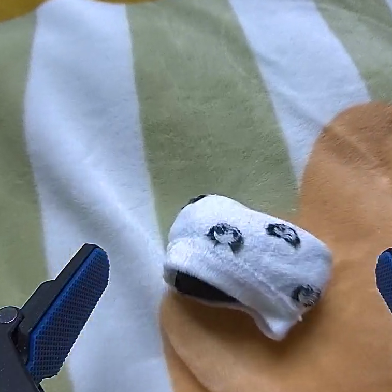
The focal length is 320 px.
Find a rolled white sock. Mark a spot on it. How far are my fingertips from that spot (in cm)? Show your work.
Where the fingertips would meet: at (243, 248), depth: about 13.1 cm
Rolled white sock: at (246, 263), depth: about 11.6 cm
Ahead = object depth - fingertip depth = 11.6 - 13.1 = -1.5 cm
Right of the fingertips: about 0.1 cm
Down from the fingertips: about 0.2 cm
Straight-line distance = sqrt(ahead^2 + right^2 + down^2) = sqrt((-1.5)^2 + 0.1^2 + 0.2^2) = 1.5 cm
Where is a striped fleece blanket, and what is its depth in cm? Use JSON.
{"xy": [87, 110], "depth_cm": 15.6}
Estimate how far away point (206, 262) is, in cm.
11.3
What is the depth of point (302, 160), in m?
0.167
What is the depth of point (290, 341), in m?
0.126
